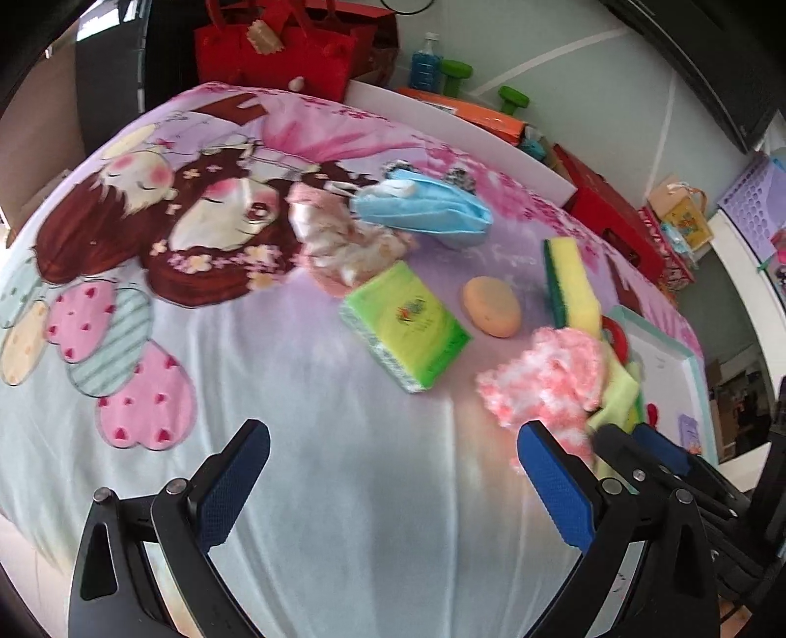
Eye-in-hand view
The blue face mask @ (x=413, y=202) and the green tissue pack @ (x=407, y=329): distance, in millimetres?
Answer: 83
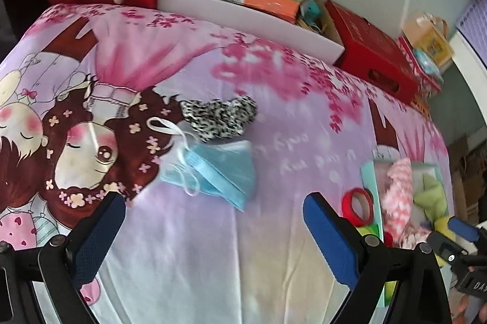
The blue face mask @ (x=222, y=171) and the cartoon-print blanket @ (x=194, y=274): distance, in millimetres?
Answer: 108
